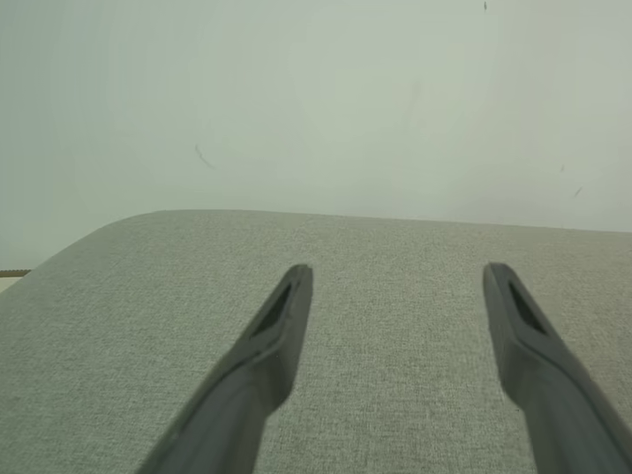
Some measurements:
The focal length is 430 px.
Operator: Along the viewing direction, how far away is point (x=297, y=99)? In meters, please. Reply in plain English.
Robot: The distance between the lens and point (x=297, y=99) is 0.613m.
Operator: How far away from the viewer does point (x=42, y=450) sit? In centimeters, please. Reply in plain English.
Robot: From the viewpoint of this photo, point (x=42, y=450) is 22.8cm away.
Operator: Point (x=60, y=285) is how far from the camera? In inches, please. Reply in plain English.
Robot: Point (x=60, y=285) sits 14.9in from the camera.
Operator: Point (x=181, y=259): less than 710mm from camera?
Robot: yes
